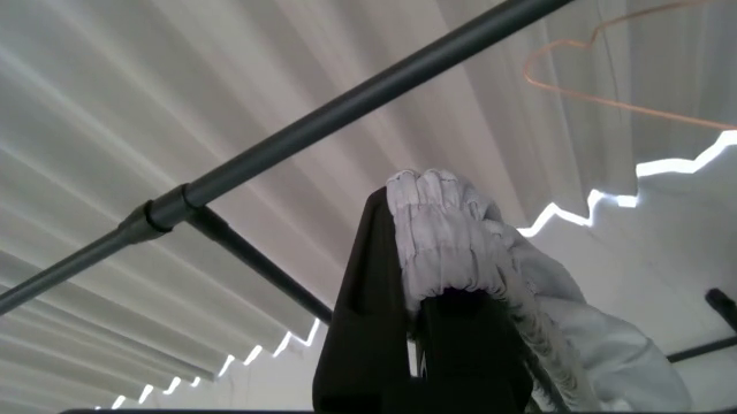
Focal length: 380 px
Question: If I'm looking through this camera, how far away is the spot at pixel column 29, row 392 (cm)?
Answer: The spot at pixel column 29, row 392 sits about 169.1cm away.

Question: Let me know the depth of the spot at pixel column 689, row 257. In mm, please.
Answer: 1123mm, roughly.

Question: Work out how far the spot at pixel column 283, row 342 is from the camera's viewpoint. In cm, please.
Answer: It's 168.5cm away.

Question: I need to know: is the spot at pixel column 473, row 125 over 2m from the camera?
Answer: no

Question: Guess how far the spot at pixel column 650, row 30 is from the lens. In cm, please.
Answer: Maybe 93.8cm.

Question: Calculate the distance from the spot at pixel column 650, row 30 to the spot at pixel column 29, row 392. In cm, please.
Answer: Estimated: 273.7cm.

